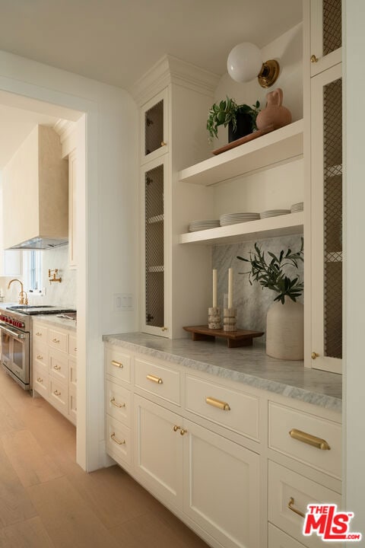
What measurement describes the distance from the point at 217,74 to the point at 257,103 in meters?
0.53

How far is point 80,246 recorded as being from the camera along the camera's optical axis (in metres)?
2.56

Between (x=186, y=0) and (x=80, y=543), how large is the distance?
2.61 metres

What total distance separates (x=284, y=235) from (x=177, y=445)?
120 cm

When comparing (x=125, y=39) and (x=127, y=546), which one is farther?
(x=125, y=39)

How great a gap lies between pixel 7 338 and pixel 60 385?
1.69m

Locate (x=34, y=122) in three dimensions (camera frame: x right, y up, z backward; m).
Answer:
(-1.43, 1.46, -3.71)

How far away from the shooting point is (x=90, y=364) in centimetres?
249

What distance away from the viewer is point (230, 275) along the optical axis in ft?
7.07

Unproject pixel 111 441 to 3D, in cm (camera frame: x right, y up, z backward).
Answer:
(-45, -107, -246)

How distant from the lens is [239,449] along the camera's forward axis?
4.91 ft

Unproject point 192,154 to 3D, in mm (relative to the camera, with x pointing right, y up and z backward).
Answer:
(62, 775, -2506)

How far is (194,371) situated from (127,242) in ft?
3.98

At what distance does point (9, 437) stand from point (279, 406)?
2.50 metres

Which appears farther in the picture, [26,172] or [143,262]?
[26,172]

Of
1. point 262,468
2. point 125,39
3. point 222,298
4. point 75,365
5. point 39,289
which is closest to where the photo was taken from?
point 262,468

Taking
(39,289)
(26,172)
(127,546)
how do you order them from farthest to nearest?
(39,289) → (26,172) → (127,546)

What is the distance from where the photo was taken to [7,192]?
5125mm

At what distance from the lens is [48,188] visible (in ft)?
12.8

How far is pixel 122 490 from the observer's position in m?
2.25

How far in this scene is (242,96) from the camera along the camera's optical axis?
237 cm

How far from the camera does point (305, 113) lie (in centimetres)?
163

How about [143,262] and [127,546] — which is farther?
[143,262]
